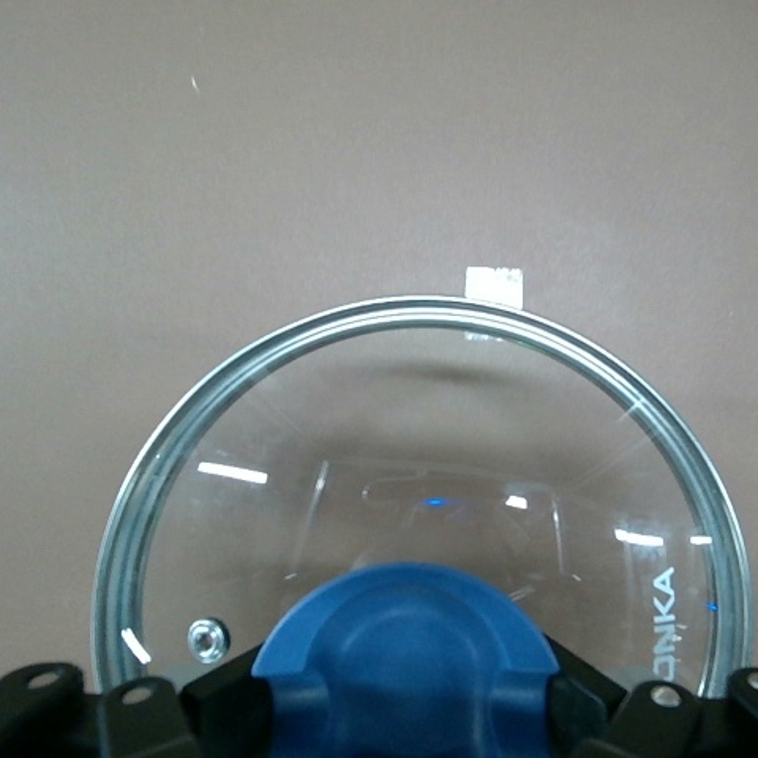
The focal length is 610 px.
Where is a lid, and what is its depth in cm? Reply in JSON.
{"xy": [457, 433], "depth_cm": 25.9}
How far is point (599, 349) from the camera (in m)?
0.171
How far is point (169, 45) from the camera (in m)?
0.260
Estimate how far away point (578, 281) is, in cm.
26.0
